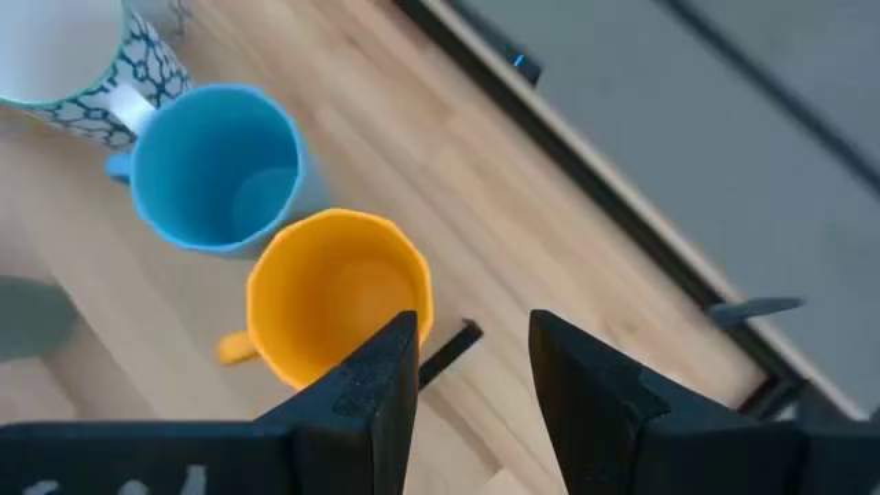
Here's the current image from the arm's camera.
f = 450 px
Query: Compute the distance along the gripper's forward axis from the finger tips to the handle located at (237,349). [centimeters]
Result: approx. 9.7 centimeters
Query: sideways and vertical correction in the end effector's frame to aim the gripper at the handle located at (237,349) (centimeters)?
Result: left: 11.2 centimeters and down: 7.2 centimeters
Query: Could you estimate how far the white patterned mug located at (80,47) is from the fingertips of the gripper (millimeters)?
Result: approx. 266 millimeters
